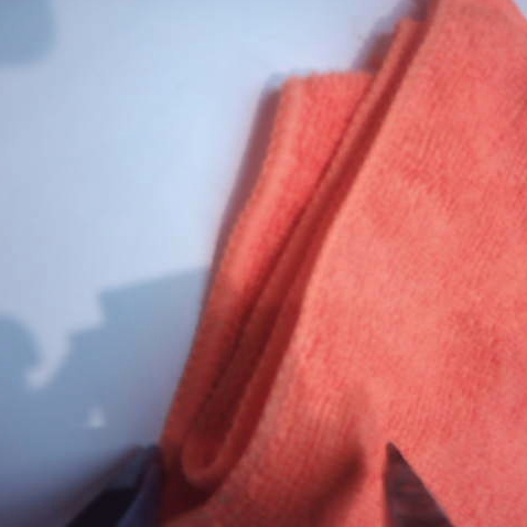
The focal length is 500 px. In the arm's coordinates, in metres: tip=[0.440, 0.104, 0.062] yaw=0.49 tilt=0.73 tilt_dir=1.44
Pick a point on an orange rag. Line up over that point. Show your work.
Orange rag: pixel (438, 284)
Going straight down, the gripper lands at: (266, 459)
Error right in the picture ≈ 0.048 m
Error up in the picture ≈ 0.035 m
Picture right, in the arm's axes = (cos(yaw), sin(yaw)) = (cos(0.49), sin(0.49)) = (0.882, 0.471)
Picture up, in the arm's axes = (-sin(yaw), cos(yaw)) = (-0.471, 0.882)
Move = error right × picture right + error up × picture up = 0.048 × (0.882, 0.471) + 0.035 × (-0.471, 0.882) = (0.026, 0.053) m
Goal = tip + move = (0.440, 0.104) + (0.026, 0.053) = (0.466, 0.157) m
Distance to move = √(0.026² + 0.053²) = 0.059 m
Lined up already (within 0.02 m)? 0.059 ≥ 0.02, so no
